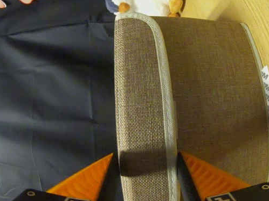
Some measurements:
Work out how far the storage box near 216,97 is from the camera's viewpoint.
Answer:
7 in
Does the camera see the spot at pixel 210,14 at a greater distance than the spot at pixel 21,131? Return a boolean.
Answer:
false
how far between the storage box near 216,97 and the spot at pixel 191,177
Answer:
4 in
Not the pixel distance, the real one: how far is the spot at pixel 92,194 from the spot at pixel 21,131?
Answer:
41 in
Which object has the greater depth, the spot at pixel 74,123 or the spot at pixel 92,194?
Answer:
the spot at pixel 74,123
What's the depth to the spot at pixel 191,177?
Answer:
4 in
Please determine whether the spot at pixel 209,102 is closer to the camera than the spot at pixel 90,78. Return a boolean.
Answer:
true
